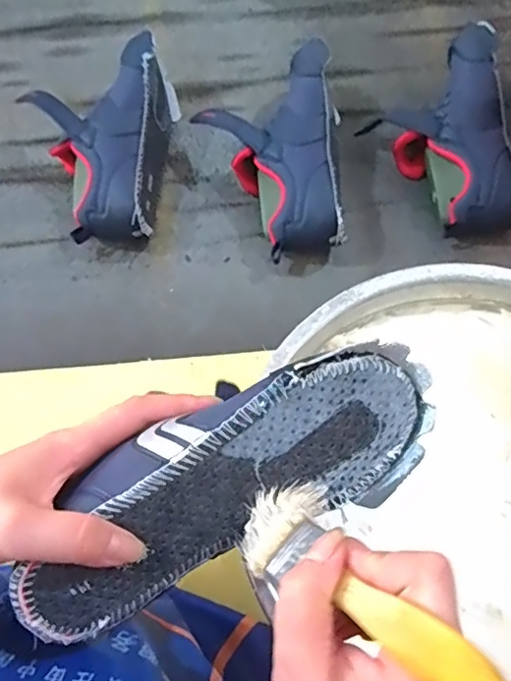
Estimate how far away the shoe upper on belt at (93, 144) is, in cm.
59.8
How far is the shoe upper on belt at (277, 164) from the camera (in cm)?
59.6
